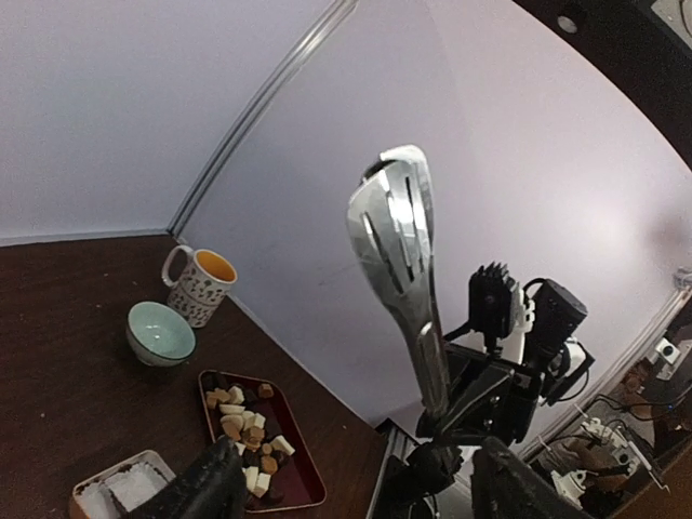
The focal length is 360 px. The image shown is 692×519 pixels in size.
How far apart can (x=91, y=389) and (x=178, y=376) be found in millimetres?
150

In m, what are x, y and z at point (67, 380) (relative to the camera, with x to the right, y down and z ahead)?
(-0.360, 0.136, 0.342)

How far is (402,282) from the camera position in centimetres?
14.2

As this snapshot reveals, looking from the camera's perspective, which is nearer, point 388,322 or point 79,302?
point 79,302

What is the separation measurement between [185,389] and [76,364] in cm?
17.1

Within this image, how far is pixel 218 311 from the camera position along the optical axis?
71.1 centimetres

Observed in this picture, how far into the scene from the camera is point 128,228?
27.31 inches

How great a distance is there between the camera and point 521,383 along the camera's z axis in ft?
0.859

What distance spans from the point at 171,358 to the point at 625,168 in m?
0.936

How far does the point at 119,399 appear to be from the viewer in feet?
1.264

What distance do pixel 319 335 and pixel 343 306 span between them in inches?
3.57

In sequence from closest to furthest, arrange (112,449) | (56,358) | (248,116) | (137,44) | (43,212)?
(112,449) < (56,358) < (137,44) < (43,212) < (248,116)

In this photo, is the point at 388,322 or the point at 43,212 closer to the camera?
the point at 43,212

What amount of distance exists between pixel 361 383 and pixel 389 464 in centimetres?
20.6

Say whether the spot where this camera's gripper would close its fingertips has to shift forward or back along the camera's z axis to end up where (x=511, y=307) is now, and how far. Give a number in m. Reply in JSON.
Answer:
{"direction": "forward", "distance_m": 0.155}

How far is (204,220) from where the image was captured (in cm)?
85.4

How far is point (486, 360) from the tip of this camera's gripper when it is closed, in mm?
206

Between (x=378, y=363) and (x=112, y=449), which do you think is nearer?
(x=112, y=449)

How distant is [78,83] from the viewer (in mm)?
372

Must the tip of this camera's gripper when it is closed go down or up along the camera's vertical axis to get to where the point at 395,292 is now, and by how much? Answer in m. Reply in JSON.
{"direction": "up", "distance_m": 0.045}

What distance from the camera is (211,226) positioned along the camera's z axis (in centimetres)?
85.2

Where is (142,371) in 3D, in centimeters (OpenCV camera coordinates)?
(-30.9, 14.5, 45.1)

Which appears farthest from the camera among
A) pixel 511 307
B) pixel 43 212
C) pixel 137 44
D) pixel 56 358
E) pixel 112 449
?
pixel 43 212

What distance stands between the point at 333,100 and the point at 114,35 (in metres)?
0.493

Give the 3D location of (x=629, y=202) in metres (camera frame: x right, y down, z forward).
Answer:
(0.605, -0.151, 0.641)

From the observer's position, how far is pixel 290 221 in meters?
0.808

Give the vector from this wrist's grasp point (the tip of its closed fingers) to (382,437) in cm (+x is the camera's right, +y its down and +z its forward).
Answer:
(5.6, 31.2, 65.0)
